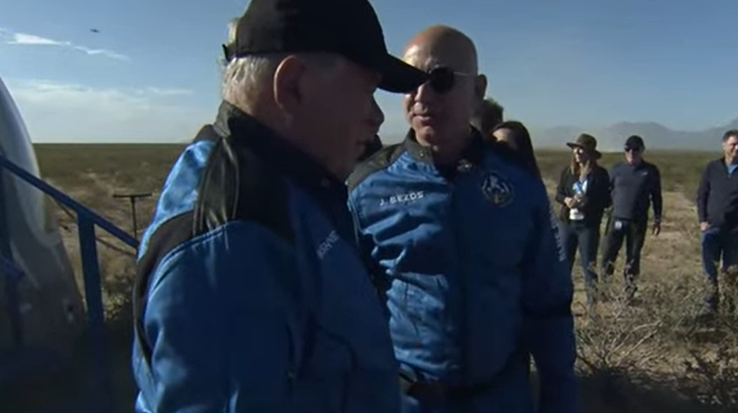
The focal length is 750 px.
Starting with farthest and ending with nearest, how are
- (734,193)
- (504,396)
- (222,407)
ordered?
1. (734,193)
2. (504,396)
3. (222,407)

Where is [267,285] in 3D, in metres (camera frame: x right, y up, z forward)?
(-0.14, -0.11, 1.00)

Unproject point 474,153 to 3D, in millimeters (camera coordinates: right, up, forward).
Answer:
(316, 159, 2222)

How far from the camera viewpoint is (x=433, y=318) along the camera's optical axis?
7.12 feet

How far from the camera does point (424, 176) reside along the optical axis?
2207 millimetres

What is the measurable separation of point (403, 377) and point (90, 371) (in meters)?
3.80

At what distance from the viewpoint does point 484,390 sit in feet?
7.15

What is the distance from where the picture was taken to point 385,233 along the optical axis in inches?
89.1

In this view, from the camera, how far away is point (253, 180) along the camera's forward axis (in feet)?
3.52

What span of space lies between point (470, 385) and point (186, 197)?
4.35 feet

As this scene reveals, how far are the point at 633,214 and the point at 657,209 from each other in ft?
1.56

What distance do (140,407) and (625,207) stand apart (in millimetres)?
7485

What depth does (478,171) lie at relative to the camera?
2185mm

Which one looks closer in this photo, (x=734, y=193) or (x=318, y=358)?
(x=318, y=358)

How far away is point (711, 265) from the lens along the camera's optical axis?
7.52 metres

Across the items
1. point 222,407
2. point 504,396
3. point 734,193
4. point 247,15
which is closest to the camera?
point 222,407

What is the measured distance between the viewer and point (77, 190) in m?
29.7

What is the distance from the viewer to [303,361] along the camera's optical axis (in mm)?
1123

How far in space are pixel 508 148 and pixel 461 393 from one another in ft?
2.52

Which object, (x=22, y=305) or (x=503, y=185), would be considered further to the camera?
(x=22, y=305)

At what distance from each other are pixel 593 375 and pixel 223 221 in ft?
15.3

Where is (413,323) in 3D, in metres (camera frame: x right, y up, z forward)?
(0.13, -0.35, 2.21)
